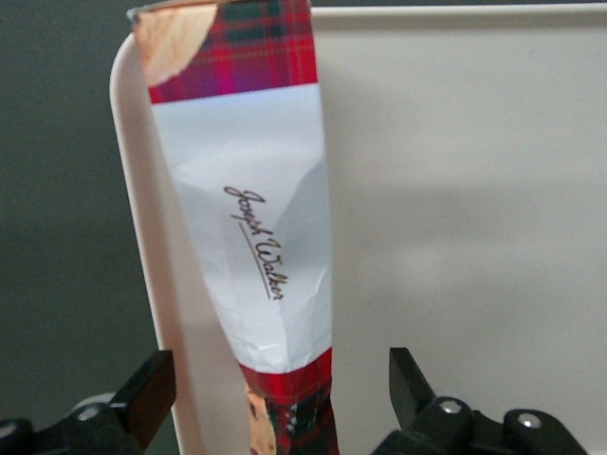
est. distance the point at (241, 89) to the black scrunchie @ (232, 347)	No black scrunchie in this image
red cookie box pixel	(253, 256)
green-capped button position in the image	Not in frame
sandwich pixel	No sandwich visible
